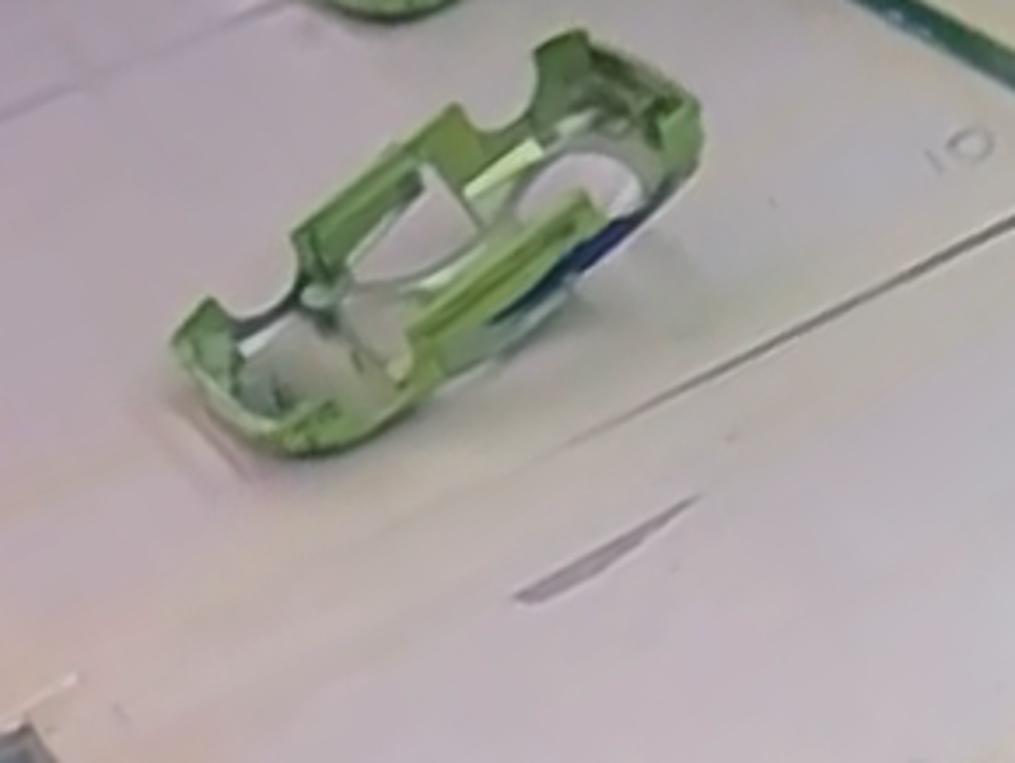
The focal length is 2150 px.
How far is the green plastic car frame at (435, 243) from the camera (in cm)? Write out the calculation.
Endpoints: (229, 432), (665, 73)
Physical size ≈ 13.5 cm
Apparent size = √((665 − 229)² + (432 − 73)²) = 565 px
Distance = focal length × physical size / apparent size = 2150 × 13.5 / 565 = 51.4 cm
